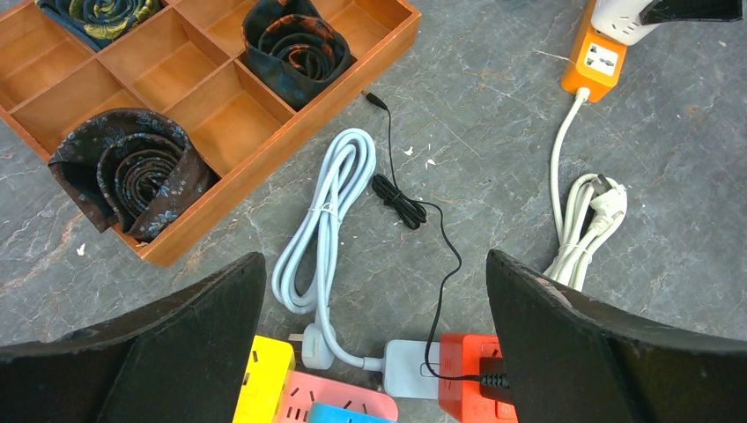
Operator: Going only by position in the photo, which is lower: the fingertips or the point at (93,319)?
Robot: the point at (93,319)
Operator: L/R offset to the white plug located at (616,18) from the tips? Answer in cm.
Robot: right by 25.7cm
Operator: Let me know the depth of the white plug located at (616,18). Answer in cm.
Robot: 40.3cm
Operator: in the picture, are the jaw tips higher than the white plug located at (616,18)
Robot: no
